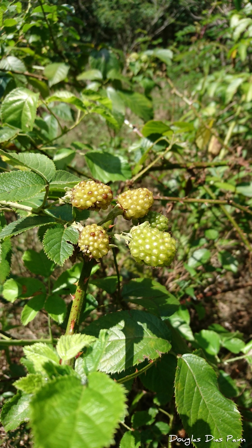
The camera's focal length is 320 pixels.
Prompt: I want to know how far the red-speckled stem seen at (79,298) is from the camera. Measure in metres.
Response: 0.132 meters

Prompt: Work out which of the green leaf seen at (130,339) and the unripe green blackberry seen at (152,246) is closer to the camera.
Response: the unripe green blackberry

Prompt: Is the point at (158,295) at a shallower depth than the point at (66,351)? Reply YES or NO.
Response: NO

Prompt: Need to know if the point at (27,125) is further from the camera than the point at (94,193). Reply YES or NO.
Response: YES

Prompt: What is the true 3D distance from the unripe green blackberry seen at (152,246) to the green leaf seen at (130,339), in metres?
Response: 0.063 meters

